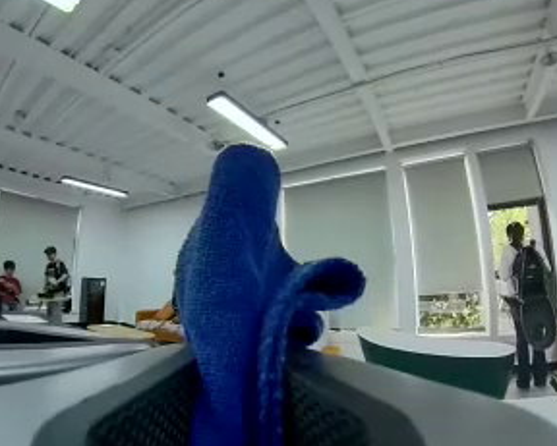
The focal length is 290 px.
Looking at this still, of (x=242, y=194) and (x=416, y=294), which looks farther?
(x=416, y=294)

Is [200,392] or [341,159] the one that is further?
[341,159]

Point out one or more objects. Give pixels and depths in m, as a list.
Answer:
- cloth (238, 313): 0.090 m

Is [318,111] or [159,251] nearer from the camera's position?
[318,111]

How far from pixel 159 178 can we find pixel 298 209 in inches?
98.24

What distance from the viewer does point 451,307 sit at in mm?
3336

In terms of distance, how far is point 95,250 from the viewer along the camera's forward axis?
16.164 feet

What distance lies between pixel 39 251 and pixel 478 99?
22.141ft

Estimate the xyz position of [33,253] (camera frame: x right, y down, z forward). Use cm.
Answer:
(-412.0, 59.1, 398.2)

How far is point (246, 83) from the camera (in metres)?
2.576

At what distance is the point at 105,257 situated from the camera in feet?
16.131

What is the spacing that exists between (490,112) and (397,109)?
1.190m

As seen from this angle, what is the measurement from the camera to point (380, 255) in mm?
3759

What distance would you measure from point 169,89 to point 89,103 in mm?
956

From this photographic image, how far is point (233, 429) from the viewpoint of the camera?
8.5cm

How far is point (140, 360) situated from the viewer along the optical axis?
0.291 ft

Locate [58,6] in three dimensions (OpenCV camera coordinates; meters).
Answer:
(-1.205, -1.230, 1.126)

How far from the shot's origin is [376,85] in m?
2.700
